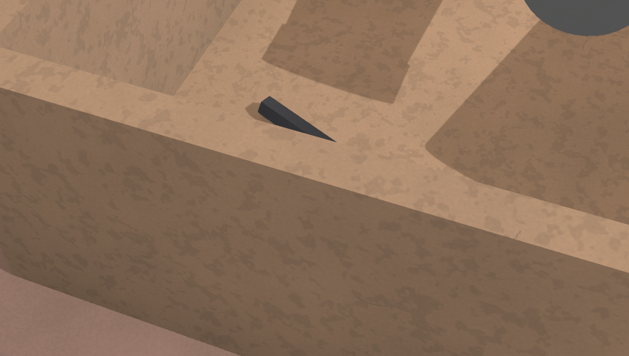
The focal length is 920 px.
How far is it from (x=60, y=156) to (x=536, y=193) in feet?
0.43

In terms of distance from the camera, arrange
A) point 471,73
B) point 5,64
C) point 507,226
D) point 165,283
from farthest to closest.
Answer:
1. point 471,73
2. point 165,283
3. point 5,64
4. point 507,226

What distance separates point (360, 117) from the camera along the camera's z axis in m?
0.28

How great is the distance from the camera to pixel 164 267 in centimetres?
20.9

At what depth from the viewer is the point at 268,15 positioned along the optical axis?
307 millimetres

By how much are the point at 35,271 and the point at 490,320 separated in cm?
12.2

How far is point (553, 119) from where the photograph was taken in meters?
0.28

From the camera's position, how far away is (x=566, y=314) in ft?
0.54

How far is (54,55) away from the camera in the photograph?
0.21 metres

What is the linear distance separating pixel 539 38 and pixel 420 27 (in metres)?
0.04

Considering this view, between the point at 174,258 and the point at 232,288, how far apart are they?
1.4 cm

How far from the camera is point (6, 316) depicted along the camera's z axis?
234 mm

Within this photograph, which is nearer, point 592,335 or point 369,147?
point 592,335

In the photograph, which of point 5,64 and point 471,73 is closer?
point 5,64

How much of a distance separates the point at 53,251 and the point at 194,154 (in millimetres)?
69

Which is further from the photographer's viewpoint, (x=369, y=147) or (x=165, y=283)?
(x=369, y=147)

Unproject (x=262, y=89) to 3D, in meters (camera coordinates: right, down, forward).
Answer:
(-0.016, -0.027, 0.284)

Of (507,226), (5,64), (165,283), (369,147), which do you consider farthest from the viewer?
(369,147)

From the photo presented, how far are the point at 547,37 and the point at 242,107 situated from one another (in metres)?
0.10

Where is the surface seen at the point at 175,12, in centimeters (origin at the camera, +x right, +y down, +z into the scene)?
(-4.1, -4.8, 26.8)

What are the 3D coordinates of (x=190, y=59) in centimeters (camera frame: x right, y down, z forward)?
(-3.9, -3.7, 28.7)

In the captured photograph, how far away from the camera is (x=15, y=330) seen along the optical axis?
0.23 m

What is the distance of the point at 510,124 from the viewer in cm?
27.3
